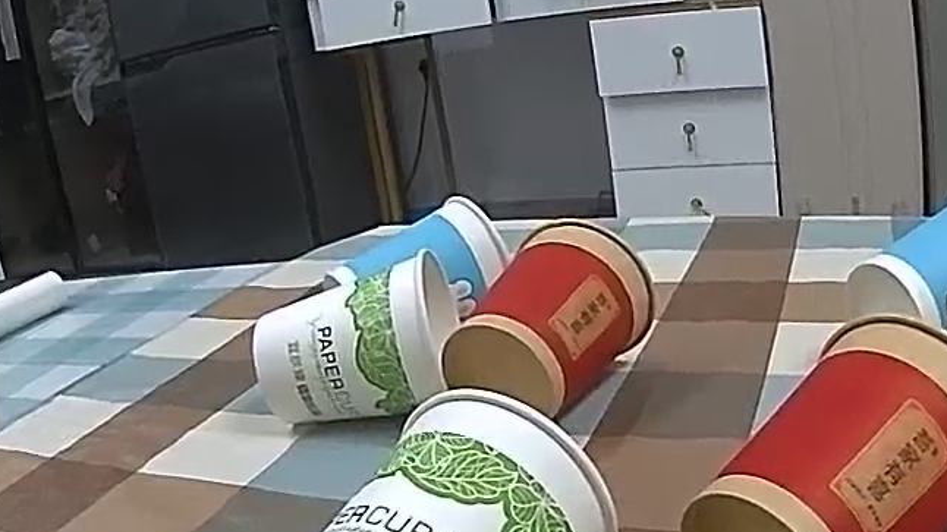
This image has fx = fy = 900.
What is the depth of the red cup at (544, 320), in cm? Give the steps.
Actual span ≈ 6.2 cm
Endpoints: (495, 282), (608, 371)
Span in the image = √((608 - 495)² + (371 - 282)²) = 144 px
Distance from the camera = focal length × actual span / span in the image = 900 × 6.2 / 144 = 38.8 cm
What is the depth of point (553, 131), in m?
2.24
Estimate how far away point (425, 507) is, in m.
0.22
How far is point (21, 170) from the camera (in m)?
2.62
